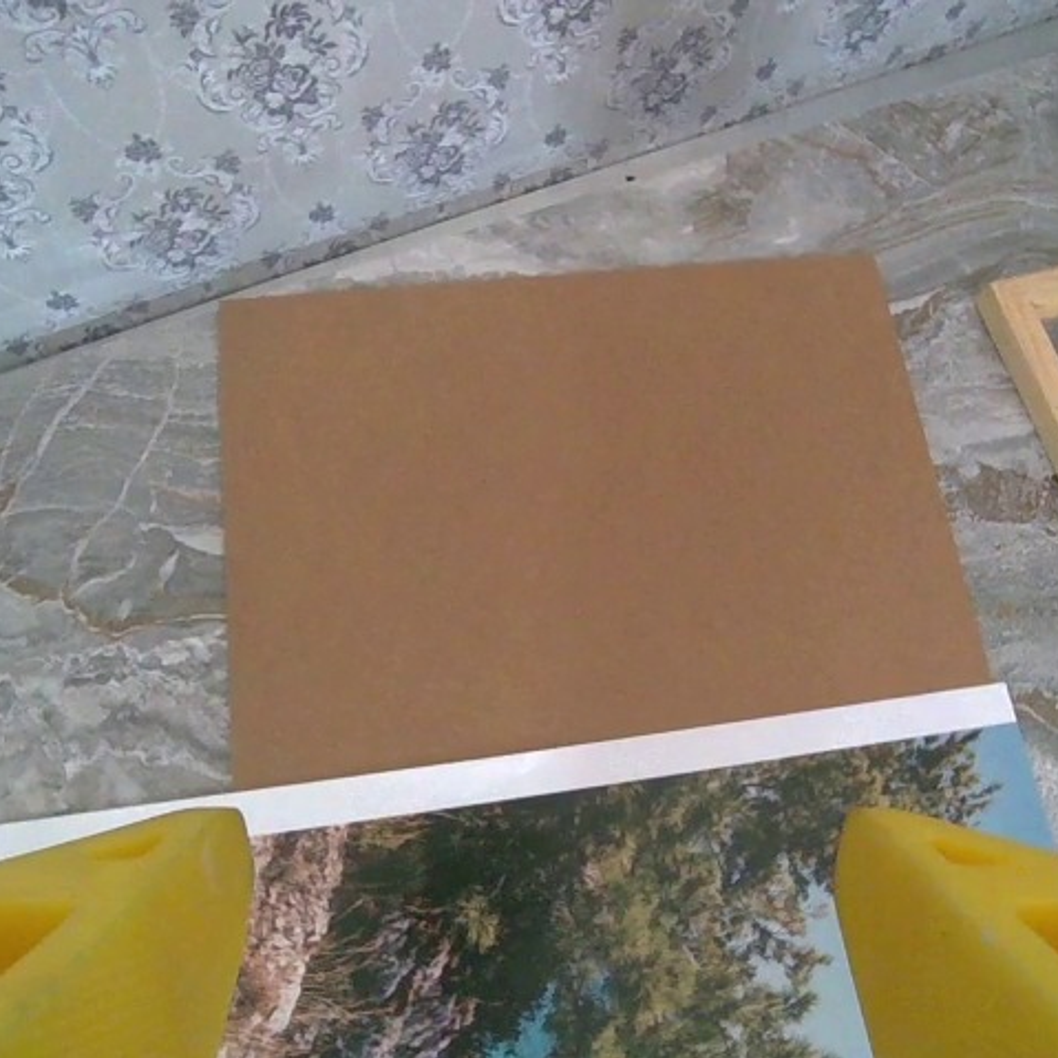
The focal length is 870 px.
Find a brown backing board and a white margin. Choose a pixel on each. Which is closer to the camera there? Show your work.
Brown backing board: pixel (601, 506), depth ≈ 36.6 cm
White margin: pixel (347, 800), depth ≈ 32.3 cm
Comparison: 32.3 < 36.6
Closer: white margin
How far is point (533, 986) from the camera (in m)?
0.31
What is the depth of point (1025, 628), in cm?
36.6
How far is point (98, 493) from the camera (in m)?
0.35
